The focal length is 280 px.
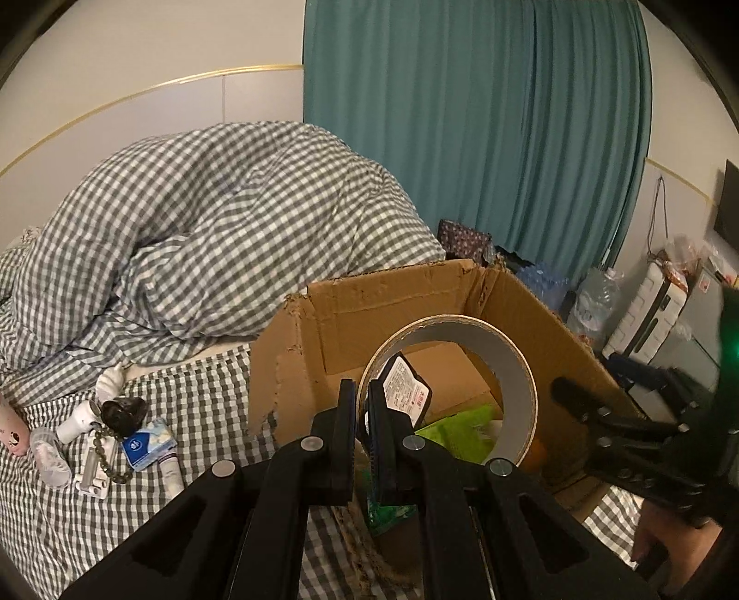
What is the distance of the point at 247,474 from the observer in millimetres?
68

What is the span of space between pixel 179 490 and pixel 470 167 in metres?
2.000

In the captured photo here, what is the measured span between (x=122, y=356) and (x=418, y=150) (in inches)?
63.09

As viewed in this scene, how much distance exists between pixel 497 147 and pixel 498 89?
428 mm

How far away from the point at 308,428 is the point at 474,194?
1976 millimetres

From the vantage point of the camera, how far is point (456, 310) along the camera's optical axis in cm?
38.1

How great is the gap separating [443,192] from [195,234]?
5.406 ft

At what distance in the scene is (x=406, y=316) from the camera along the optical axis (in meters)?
0.353

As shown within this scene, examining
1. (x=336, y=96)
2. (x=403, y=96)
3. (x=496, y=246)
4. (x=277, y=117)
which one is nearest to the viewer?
(x=277, y=117)

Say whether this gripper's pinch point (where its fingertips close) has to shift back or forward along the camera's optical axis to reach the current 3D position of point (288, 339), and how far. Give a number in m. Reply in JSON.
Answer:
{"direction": "forward", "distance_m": 0.108}

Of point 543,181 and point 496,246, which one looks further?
point 496,246

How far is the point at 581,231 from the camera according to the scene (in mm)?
1443

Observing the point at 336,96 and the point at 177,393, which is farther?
the point at 336,96

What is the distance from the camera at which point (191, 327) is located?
350 millimetres

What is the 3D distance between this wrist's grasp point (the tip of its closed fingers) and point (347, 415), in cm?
3.6

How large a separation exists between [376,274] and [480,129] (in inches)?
68.40

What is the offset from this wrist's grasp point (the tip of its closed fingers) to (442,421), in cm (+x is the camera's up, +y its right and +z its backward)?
(-7.7, 8.9, -15.0)

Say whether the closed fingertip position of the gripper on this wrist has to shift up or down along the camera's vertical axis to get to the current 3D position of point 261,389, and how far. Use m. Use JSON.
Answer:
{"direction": "down", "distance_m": 0.034}

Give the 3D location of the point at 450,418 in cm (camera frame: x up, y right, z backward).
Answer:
(-11.0, 9.8, -28.2)

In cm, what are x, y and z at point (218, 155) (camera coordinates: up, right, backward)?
(23.8, -20.9, -33.6)

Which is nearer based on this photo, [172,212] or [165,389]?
[172,212]

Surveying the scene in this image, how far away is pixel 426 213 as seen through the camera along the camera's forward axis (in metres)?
1.693

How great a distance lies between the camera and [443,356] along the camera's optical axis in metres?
0.398

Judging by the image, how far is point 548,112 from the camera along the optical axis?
1.255 metres

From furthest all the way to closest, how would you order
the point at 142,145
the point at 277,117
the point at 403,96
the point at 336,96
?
1. the point at 403,96
2. the point at 336,96
3. the point at 277,117
4. the point at 142,145

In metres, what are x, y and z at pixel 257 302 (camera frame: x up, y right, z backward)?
(0.019, -0.138, -0.368)

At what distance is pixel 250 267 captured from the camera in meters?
0.353
